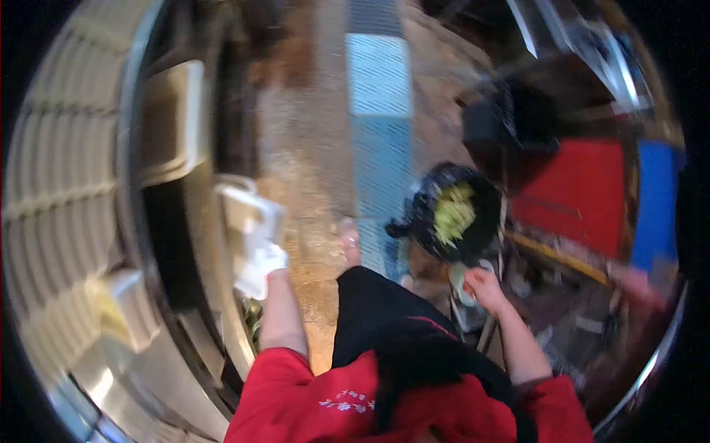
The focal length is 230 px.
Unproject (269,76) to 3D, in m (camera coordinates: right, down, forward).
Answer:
(-0.357, -0.681, 0.848)

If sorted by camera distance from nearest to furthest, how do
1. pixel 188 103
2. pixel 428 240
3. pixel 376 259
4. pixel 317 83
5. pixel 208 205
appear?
1. pixel 188 103
2. pixel 208 205
3. pixel 428 240
4. pixel 317 83
5. pixel 376 259

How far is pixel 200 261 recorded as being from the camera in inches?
22.63

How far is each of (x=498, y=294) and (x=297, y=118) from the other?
3.262 ft

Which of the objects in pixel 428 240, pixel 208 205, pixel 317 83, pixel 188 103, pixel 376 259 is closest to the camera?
pixel 188 103

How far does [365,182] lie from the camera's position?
3.427 ft

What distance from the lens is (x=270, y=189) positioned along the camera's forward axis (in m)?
1.002

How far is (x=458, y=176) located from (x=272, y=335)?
0.726 meters

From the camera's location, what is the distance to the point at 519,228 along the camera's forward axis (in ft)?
3.129

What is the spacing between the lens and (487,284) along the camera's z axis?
0.399 meters

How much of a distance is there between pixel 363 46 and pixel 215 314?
4.247ft

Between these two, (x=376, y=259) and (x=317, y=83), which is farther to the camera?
(x=376, y=259)

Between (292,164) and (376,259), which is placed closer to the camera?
(292,164)

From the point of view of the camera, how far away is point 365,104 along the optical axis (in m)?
0.948

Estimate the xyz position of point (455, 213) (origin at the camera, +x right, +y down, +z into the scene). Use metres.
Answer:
(0.439, -0.041, 0.845)

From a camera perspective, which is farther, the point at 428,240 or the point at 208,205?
the point at 428,240

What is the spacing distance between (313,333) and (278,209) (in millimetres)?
908

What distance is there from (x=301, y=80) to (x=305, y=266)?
2.940 ft

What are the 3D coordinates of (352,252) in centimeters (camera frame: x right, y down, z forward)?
(2.6, 13.4, 102.4)

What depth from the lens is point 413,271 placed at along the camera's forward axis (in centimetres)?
114.6

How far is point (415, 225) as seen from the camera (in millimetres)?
758

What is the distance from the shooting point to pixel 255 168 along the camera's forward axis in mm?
956

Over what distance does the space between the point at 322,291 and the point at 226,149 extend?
832 mm
